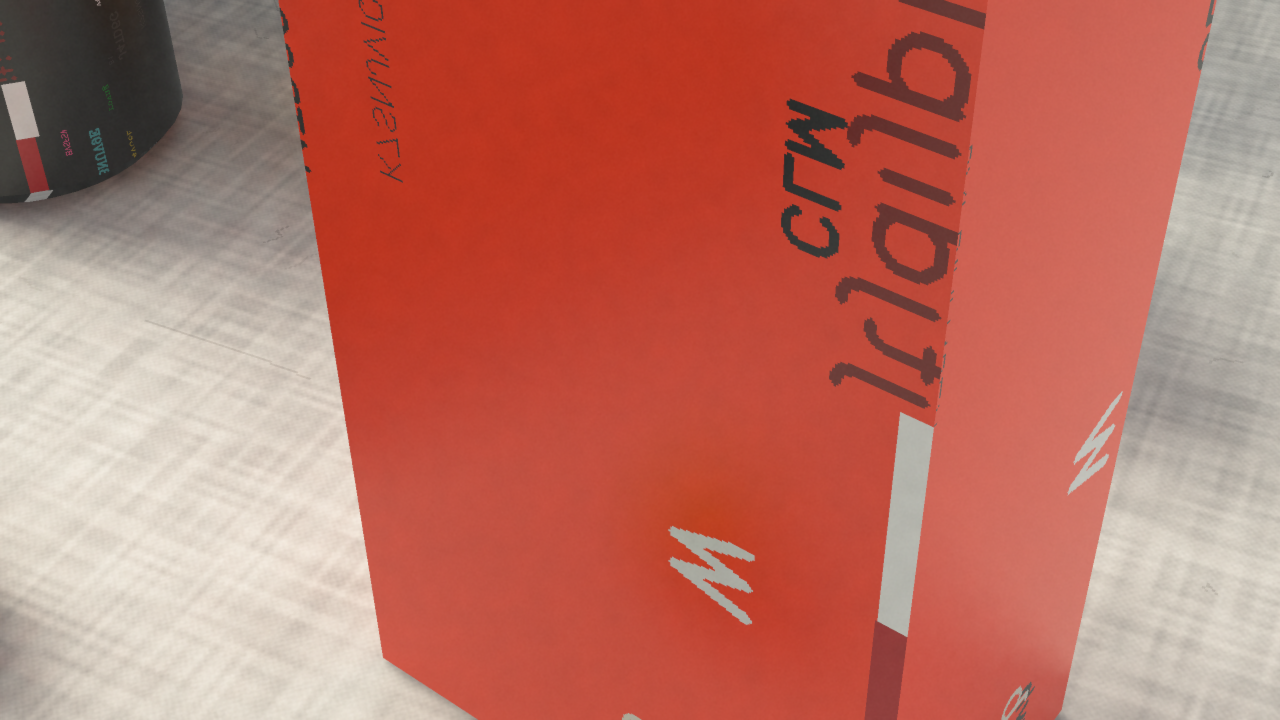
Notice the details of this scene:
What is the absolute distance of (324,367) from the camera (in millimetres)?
374

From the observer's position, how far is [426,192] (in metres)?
0.228

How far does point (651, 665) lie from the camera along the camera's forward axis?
0.253 meters

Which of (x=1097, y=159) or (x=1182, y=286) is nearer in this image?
(x=1097, y=159)

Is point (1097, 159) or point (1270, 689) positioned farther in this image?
point (1270, 689)

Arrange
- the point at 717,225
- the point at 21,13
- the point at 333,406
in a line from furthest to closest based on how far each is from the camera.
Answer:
the point at 21,13
the point at 333,406
the point at 717,225

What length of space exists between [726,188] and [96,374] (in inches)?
8.75

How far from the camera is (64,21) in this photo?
0.398 m

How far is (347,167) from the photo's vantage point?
23.7 centimetres

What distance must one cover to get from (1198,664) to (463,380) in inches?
5.80

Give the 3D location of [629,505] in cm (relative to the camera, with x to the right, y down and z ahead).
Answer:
(-0.1, 2.0, 23.6)

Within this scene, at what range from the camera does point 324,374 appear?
0.372m

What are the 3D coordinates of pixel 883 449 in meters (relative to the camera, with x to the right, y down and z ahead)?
(0.028, 0.010, 0.198)

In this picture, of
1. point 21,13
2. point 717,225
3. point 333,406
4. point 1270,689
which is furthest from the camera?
point 21,13

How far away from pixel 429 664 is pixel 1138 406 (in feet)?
0.524

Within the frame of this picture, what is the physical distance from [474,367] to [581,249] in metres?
0.036

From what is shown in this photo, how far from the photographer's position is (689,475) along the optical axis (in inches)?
8.81

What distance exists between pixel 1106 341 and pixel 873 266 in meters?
0.061

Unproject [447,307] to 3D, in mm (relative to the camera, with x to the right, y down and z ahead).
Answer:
(-27, -7, 239)

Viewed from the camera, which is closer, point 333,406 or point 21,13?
point 333,406

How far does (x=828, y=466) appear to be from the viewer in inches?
8.09

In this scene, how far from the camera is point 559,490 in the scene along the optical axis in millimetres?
245

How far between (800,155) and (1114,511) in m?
0.179
